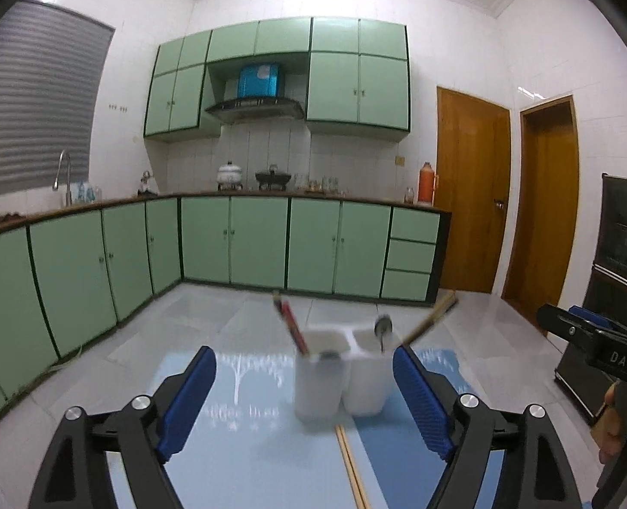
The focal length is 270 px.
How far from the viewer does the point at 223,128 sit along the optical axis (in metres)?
2.307

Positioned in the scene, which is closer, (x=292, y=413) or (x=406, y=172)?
(x=292, y=413)

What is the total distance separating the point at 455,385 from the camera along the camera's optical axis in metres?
0.399

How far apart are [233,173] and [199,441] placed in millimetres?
2117

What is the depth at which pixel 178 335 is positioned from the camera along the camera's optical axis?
1.343 metres

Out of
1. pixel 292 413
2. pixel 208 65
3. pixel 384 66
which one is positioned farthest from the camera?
pixel 208 65

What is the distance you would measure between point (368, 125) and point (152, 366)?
2.079 m

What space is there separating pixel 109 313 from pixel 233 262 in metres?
1.055

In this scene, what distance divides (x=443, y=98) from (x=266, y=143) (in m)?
1.786

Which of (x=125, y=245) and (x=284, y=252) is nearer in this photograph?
(x=125, y=245)

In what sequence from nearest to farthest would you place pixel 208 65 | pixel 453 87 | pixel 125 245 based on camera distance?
1. pixel 125 245
2. pixel 208 65
3. pixel 453 87

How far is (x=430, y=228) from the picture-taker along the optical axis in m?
1.804

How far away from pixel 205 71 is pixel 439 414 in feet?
8.515

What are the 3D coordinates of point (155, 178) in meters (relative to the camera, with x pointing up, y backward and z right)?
(0.808, -2.248, -1.585)

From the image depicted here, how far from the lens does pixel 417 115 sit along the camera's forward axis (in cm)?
209.6

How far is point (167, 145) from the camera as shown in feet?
7.729

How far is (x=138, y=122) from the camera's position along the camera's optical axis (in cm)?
184.2

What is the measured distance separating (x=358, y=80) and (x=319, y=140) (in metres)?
0.706

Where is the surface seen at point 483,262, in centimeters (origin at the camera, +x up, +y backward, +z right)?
(-5.2, -235.4, 178.3)

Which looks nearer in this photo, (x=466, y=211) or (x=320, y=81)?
(x=320, y=81)

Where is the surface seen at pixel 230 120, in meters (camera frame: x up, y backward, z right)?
(1.283, -2.174, -0.759)

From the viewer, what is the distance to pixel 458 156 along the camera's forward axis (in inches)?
84.29

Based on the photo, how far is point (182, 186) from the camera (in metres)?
2.472
